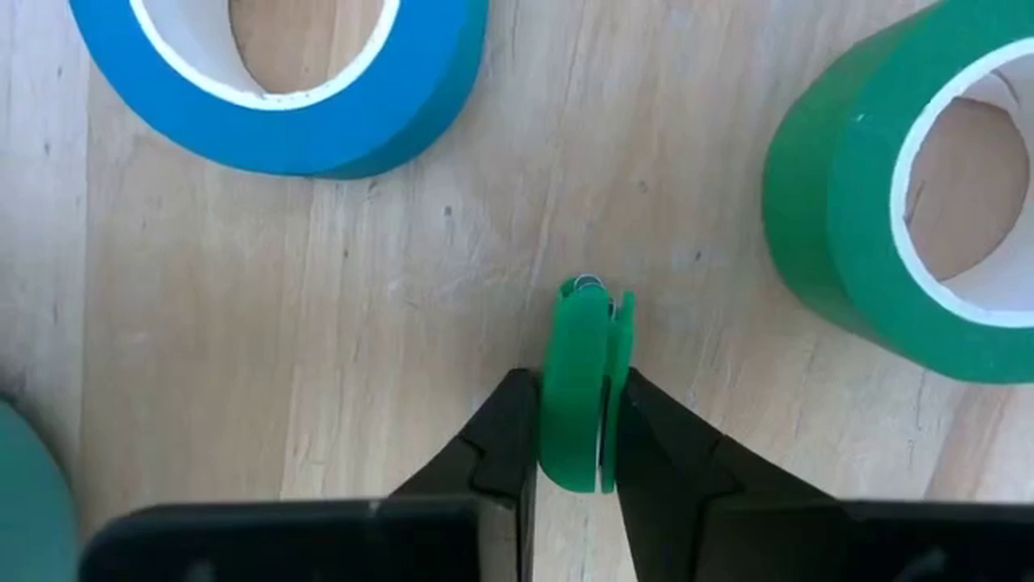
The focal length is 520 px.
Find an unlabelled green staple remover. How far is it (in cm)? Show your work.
Location: (577, 388)
Edges: (571, 490), (597, 278)
Size in pixels = √((597 − 571)² + (490 − 278)²) = 214 px
Actual size ≈ 3.8 cm
Distance = focal length × actual size / size in pixels = 520 × 3.8 / 214 = 9.2 cm
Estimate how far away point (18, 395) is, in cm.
10.9
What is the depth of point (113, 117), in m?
0.096
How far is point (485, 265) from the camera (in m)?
0.100
